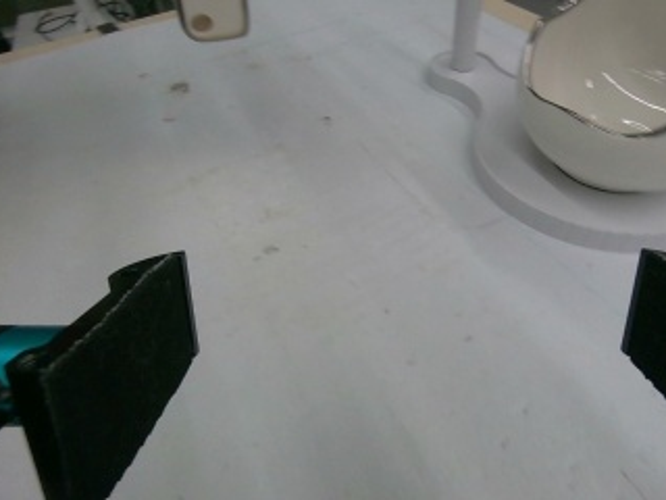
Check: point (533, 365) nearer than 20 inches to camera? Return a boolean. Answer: true
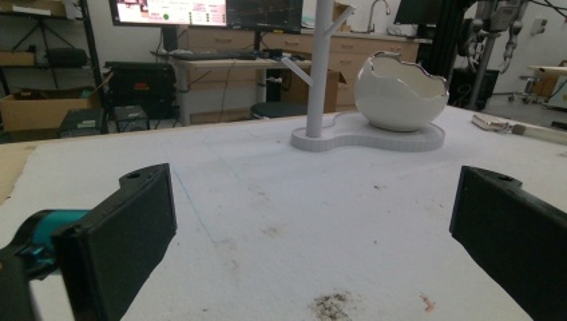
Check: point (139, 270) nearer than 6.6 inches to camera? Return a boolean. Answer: true
